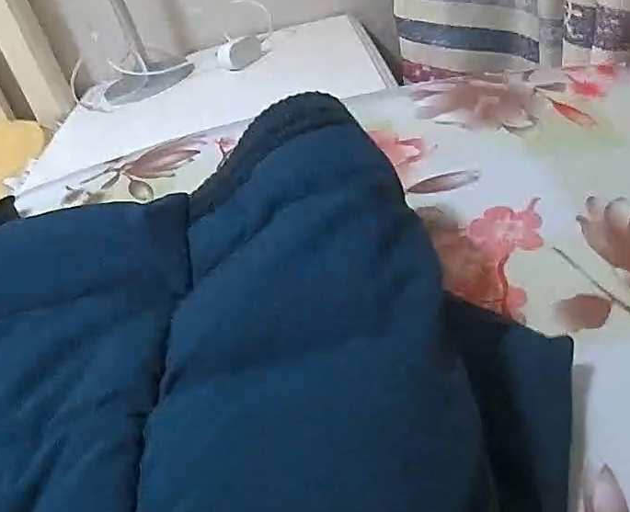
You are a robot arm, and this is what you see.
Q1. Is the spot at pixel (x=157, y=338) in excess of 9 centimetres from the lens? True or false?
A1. True

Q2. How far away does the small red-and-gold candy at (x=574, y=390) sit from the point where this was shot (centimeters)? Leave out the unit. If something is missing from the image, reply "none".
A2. none

